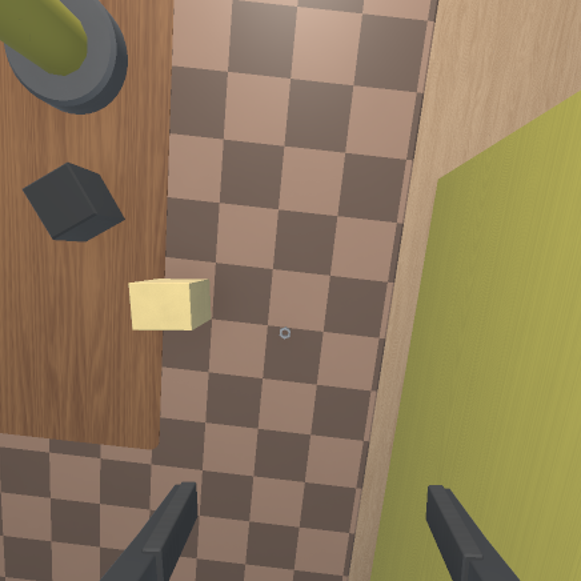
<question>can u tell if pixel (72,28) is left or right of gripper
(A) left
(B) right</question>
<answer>A</answer>
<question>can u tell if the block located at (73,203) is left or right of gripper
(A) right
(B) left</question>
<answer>B</answer>
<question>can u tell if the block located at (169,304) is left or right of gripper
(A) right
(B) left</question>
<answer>B</answer>
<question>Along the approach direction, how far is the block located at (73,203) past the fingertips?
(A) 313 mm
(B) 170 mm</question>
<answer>B</answer>
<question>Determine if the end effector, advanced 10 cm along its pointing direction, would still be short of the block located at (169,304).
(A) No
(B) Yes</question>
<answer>B</answer>
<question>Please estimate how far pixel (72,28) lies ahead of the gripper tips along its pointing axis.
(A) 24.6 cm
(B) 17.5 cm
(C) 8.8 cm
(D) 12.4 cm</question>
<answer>B</answer>
